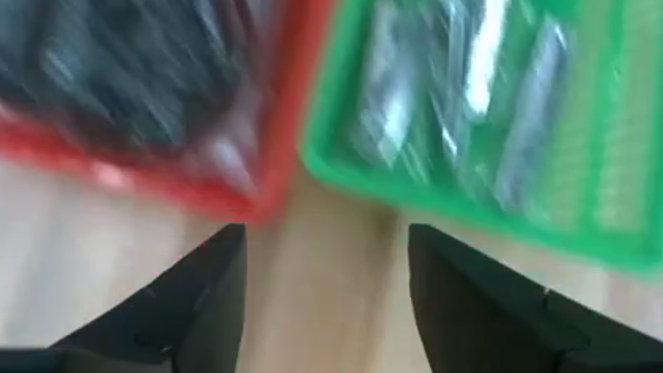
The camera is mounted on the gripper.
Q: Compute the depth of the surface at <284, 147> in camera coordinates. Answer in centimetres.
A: 15.4
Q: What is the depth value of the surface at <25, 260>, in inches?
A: 7.0
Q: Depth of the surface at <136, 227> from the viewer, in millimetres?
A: 186
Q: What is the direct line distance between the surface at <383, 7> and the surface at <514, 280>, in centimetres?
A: 15.7
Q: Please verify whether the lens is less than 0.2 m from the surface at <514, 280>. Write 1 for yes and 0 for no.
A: 1
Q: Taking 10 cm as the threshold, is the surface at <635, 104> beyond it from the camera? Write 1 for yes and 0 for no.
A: 1
